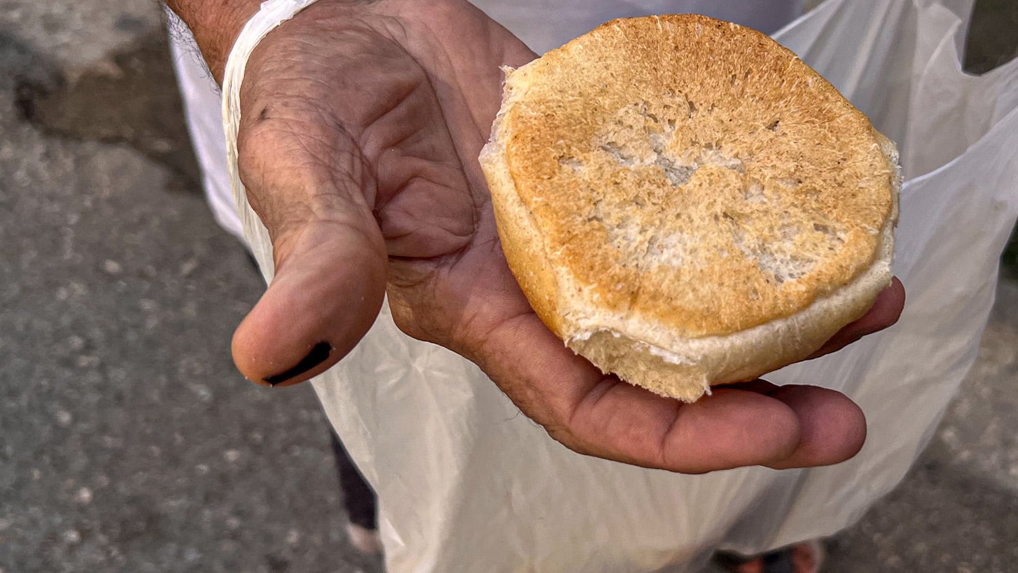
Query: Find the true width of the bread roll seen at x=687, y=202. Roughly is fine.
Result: roughly 10 cm
